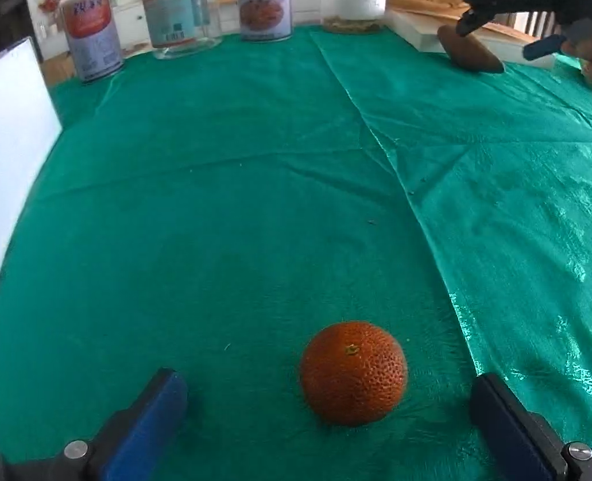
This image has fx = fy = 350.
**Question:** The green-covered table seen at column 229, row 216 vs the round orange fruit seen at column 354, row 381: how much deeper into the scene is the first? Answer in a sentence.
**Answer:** The front-to-back separation from the round orange fruit seen at column 354, row 381 back to the green-covered table seen at column 229, row 216 is 8.0cm.

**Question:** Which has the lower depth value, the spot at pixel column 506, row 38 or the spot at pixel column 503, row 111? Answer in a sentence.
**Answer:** Between the spot at pixel column 506, row 38 and the spot at pixel column 503, row 111, the one more in the foreground is the spot at pixel column 503, row 111.

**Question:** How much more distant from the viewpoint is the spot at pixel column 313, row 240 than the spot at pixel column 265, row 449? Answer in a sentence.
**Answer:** Compared with the spot at pixel column 265, row 449, the spot at pixel column 313, row 240 is farther from the lens by 5.7cm.

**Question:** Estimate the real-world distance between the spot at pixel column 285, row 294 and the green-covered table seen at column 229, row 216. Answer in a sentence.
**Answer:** The Euclidean distance from the spot at pixel column 285, row 294 to the green-covered table seen at column 229, row 216 measures 5.3cm.

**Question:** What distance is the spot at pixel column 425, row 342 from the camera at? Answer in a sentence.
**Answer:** Measured from the camera, the spot at pixel column 425, row 342 is 11.8cm away.

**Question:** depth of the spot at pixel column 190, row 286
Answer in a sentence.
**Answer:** The scene depth at the spot at pixel column 190, row 286 is 14.2cm.

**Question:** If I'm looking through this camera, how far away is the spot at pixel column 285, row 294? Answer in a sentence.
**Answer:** The picture puts the spot at pixel column 285, row 294 at a depth of 13.6cm.

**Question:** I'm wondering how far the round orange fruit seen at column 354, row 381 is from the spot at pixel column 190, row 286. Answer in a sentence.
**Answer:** The distance separating the spot at pixel column 190, row 286 and the round orange fruit seen at column 354, row 381 is roughly 8.2cm.

